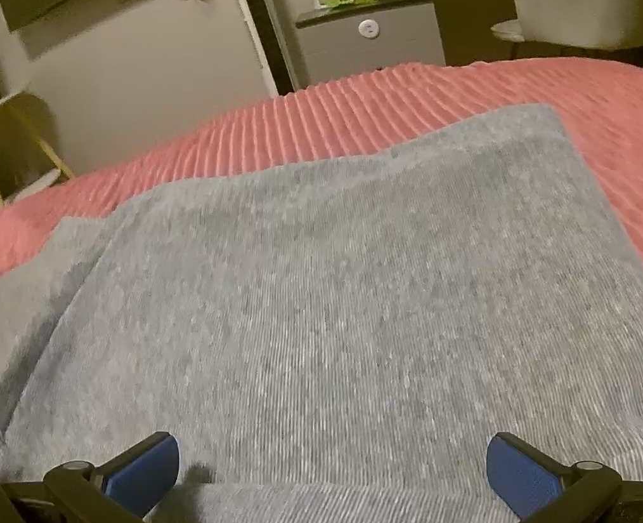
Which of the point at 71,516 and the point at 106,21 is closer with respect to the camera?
the point at 71,516

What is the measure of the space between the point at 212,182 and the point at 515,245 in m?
0.20

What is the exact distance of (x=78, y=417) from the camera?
0.19 meters

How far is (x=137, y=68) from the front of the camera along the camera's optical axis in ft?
5.91

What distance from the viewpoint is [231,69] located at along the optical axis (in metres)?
1.81

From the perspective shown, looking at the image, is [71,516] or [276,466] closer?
[71,516]

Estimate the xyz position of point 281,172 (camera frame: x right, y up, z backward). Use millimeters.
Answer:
(-26, 58, -304)

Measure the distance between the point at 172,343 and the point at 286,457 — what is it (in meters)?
0.09

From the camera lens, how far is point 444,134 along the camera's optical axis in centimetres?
28.3

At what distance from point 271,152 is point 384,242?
226mm

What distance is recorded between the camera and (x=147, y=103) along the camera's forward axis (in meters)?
1.88

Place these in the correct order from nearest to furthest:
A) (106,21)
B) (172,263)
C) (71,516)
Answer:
(71,516)
(172,263)
(106,21)

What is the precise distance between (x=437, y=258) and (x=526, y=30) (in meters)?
1.30

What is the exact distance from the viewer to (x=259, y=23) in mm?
1448

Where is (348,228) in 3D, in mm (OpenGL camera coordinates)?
(14, 17, -245)

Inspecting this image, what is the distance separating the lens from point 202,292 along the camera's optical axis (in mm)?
236

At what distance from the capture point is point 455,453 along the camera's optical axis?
132 millimetres

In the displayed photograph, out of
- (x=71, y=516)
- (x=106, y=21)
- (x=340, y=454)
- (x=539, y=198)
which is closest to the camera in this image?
(x=71, y=516)

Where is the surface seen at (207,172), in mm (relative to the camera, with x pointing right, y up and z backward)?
(-106, 84, -431)

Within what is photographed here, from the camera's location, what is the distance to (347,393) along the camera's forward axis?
0.17m

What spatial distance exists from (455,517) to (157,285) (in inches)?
7.58

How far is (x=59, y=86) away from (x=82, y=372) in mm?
2111

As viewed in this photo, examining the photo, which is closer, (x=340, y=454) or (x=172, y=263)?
(x=340, y=454)
